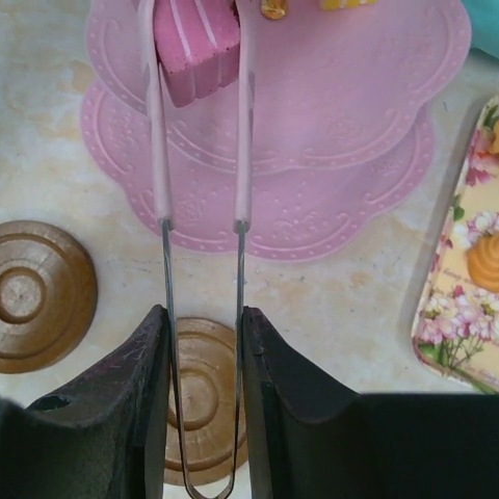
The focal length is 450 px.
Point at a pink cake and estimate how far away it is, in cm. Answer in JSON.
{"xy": [194, 23], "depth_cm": 16.5}
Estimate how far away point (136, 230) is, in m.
0.34
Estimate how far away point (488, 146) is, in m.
0.33
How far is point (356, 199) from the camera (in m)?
0.32
